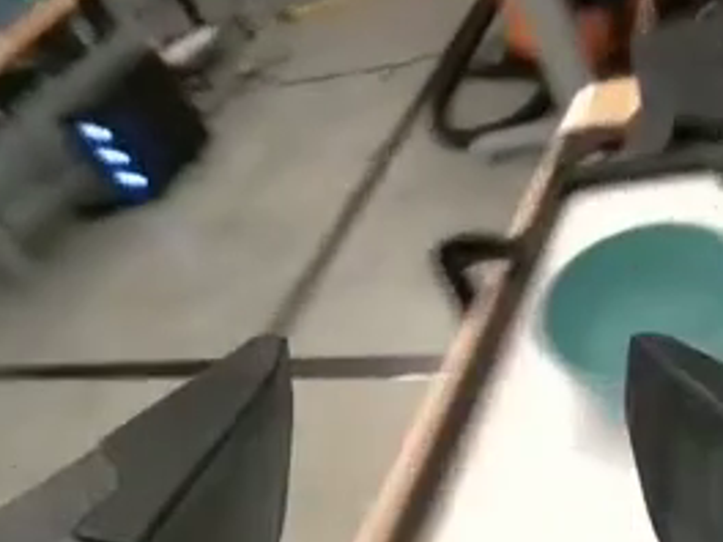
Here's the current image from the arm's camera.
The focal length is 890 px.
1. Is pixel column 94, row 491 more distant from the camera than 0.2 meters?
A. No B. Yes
A
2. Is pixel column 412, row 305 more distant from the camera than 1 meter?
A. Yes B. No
A
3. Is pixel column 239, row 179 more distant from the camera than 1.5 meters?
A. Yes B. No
A
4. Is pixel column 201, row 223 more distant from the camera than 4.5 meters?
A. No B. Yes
A
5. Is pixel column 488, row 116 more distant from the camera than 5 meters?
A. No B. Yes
A
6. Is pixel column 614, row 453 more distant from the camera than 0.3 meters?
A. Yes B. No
A
